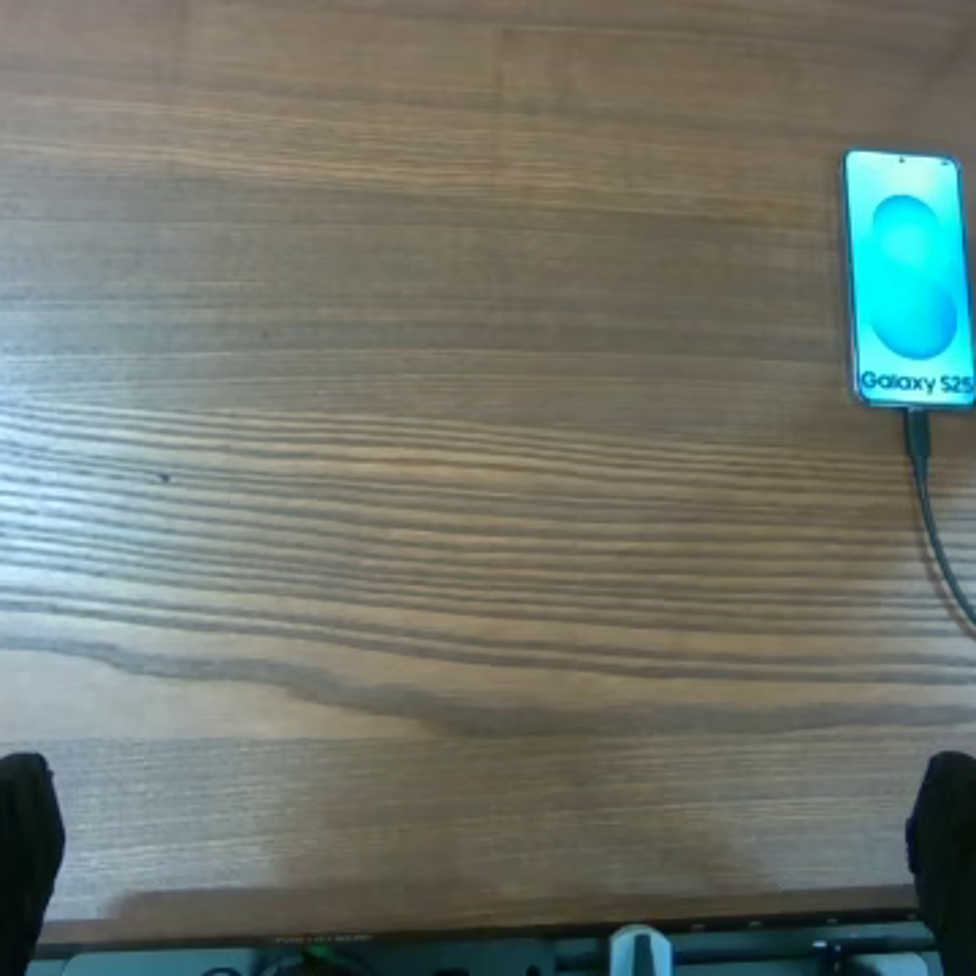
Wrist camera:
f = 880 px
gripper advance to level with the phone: 38 centimeters
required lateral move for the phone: Right
